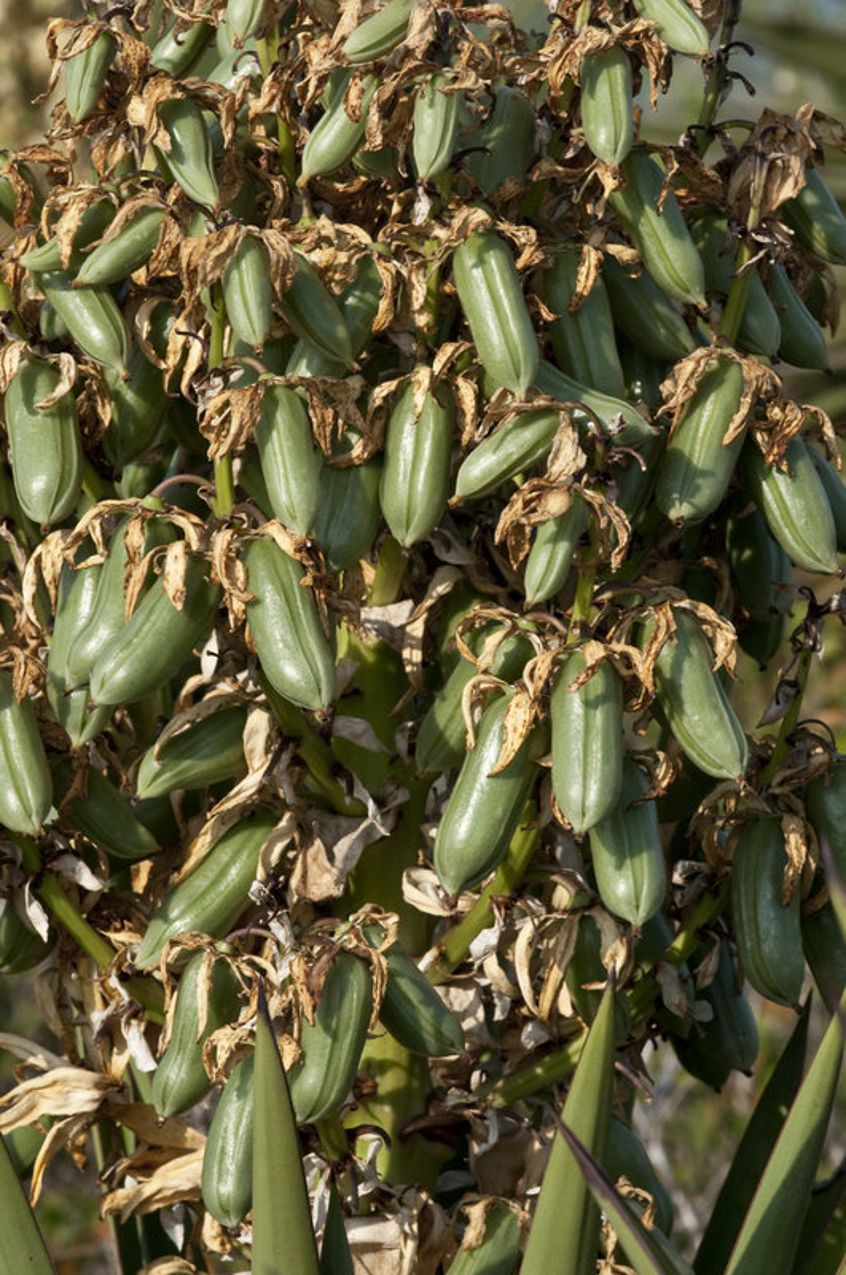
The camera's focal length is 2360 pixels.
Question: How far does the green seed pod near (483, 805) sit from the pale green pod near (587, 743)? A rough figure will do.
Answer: 52 mm

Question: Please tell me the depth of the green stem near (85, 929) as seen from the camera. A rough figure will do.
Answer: 1006 mm

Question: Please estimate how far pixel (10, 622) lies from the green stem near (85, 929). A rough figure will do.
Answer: 135 mm

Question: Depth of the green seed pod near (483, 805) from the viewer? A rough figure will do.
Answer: 920 mm

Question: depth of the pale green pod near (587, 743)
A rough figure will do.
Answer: 896 mm

